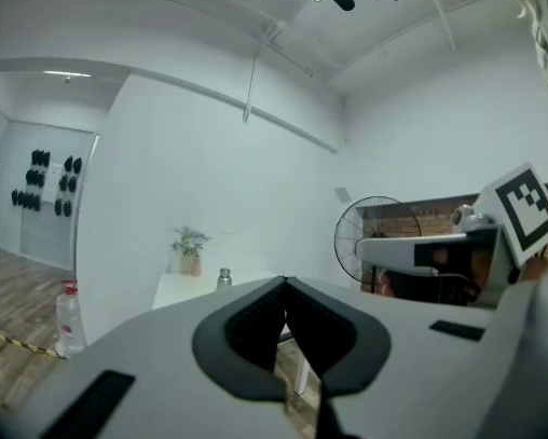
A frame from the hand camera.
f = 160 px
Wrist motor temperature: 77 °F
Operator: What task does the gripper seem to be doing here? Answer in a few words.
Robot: No clear task; gripper appears empty
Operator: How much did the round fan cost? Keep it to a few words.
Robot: Can't tell from the photo
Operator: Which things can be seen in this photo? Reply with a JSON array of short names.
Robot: ["black gripper fingers", "potted plant", "small jar or bottle", "large clear jug with a red top", "round fan", "black-and-white square marker", "slippers on a wall", "yellow and black floor tape", "white walls", "brick wall section", "wooden floor"]
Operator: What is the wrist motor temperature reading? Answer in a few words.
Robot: 77 °F
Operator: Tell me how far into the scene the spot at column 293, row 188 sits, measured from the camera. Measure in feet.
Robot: around 5.0ft
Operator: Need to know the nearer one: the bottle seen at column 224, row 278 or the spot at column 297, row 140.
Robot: the bottle seen at column 224, row 278
